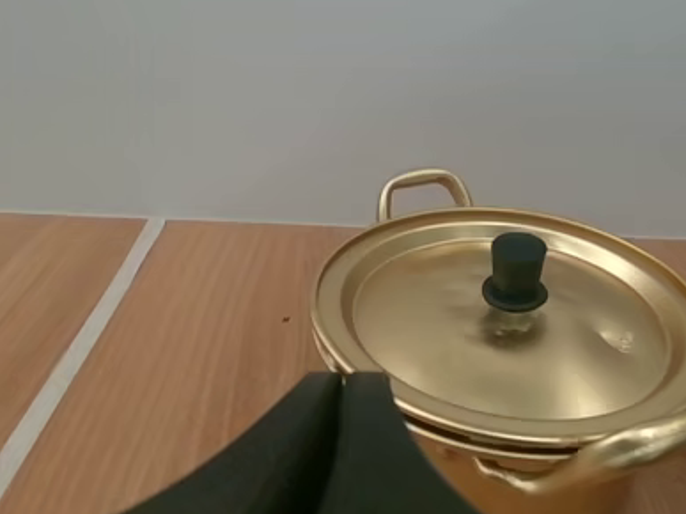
The distance from the camera to the knob @ (514, 270) is 275 mm.
The distance from the camera to the spot at pixel (176, 139) is 485 mm.
The distance from the camera to the spot at pixel (376, 23) is 432 mm.
The distance from the camera to the spot at pixel (374, 22) is 432 mm.
The distance from the camera to the spot at pixel (527, 374) is 251 mm.
The distance from the camera to the spot at pixel (518, 305) is 280 mm.
